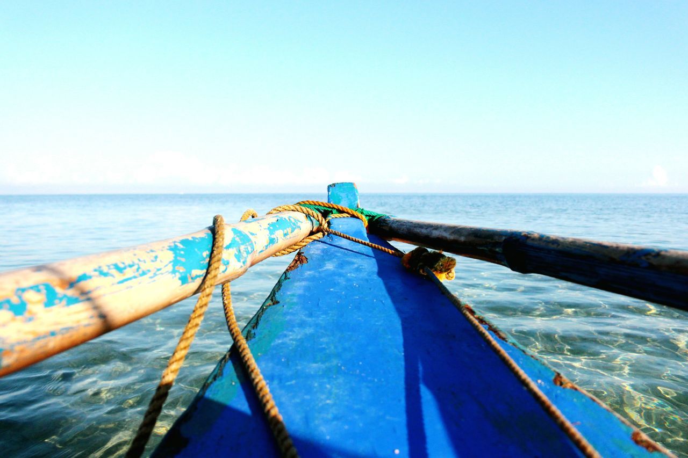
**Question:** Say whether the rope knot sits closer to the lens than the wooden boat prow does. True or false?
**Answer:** false

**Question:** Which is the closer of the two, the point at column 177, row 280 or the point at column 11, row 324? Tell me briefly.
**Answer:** The point at column 11, row 324.

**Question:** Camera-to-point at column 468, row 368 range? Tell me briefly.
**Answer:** About 622 millimetres.

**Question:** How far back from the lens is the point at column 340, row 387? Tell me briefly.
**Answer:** 575 millimetres, roughly.

